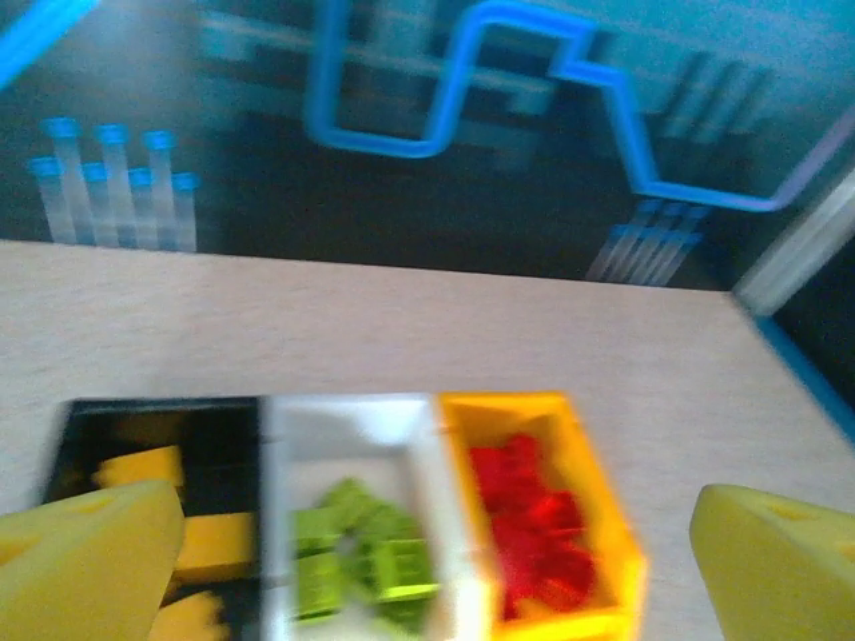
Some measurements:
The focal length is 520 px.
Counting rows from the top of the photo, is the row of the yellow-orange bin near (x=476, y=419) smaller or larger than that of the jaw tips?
smaller

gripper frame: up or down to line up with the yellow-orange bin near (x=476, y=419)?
down

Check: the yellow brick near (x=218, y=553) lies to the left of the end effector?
yep

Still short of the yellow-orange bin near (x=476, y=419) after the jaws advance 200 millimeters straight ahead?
yep

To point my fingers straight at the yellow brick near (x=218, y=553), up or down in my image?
down

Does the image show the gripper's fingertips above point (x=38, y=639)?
yep

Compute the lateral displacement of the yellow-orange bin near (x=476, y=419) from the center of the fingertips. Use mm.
right: 33 millimeters

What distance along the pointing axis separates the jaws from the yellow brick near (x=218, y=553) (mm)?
150 millimeters

